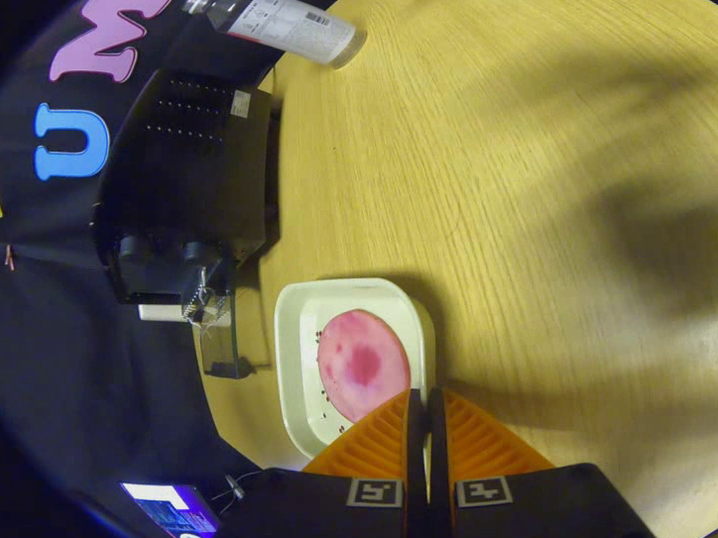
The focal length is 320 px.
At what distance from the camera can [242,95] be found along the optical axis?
1.098ft

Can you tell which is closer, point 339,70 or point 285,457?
point 339,70

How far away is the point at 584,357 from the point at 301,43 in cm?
34.5

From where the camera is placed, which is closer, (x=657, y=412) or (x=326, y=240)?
(x=657, y=412)

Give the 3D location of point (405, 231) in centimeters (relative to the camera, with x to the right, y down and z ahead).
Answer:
(2.7, -2.6, 19.4)

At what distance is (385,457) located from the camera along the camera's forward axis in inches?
3.52

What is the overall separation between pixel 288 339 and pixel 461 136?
0.199 m

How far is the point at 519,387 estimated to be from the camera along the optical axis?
0.440ft

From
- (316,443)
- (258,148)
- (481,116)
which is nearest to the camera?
(481,116)

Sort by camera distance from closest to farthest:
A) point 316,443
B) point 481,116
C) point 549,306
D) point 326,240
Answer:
point 549,306 < point 481,116 < point 316,443 < point 326,240

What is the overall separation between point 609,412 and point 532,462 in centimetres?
5.9

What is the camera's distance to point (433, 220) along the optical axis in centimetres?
17.5

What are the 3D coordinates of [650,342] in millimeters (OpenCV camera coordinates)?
(110, 35, 85)

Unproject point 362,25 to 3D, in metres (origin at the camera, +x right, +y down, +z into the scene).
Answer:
(-0.015, -0.289, 0.246)

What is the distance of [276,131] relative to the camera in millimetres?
379

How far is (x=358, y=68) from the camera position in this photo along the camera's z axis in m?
0.243

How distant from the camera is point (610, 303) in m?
0.100

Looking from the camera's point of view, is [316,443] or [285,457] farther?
[285,457]

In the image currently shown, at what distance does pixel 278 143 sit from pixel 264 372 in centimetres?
31.9

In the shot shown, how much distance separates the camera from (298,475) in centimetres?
7.2

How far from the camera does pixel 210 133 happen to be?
293 millimetres

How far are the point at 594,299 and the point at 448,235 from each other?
85 millimetres

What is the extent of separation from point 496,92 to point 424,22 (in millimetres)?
125
